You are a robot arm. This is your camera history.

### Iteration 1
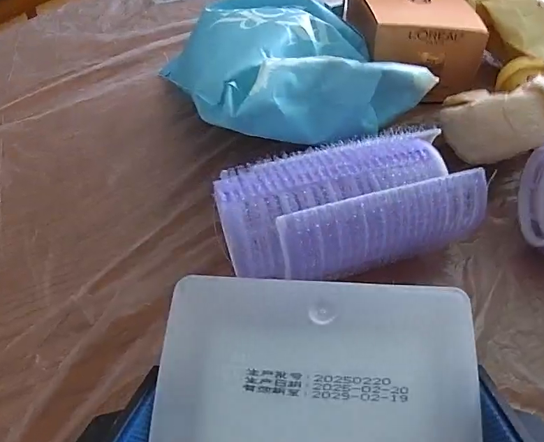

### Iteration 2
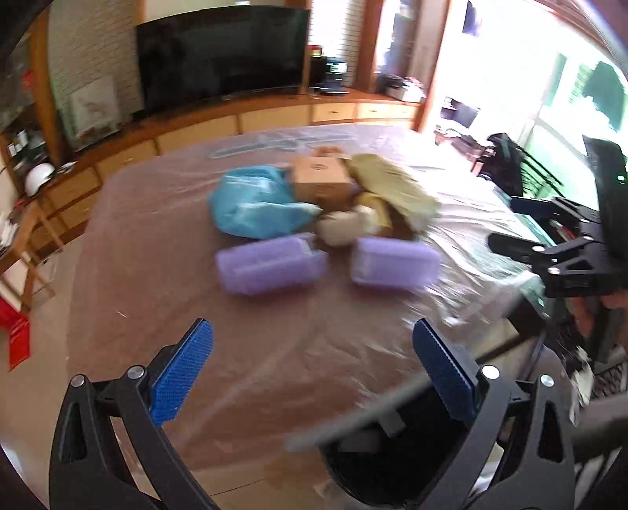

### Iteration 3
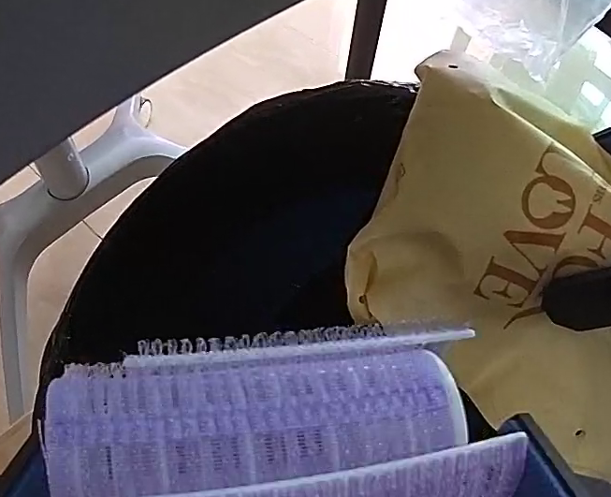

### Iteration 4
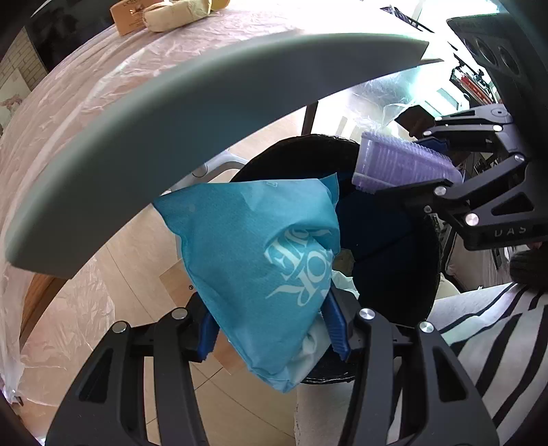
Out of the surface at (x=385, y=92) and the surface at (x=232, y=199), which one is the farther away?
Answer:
the surface at (x=385, y=92)
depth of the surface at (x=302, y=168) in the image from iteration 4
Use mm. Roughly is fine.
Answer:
184 millimetres
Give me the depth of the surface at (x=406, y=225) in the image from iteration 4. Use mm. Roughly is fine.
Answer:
177 millimetres
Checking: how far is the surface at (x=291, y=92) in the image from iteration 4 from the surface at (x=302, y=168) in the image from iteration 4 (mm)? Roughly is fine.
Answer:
123 millimetres
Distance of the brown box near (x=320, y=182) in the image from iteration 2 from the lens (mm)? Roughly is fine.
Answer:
222 millimetres
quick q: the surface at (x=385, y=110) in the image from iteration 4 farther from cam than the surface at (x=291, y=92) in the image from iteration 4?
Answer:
yes
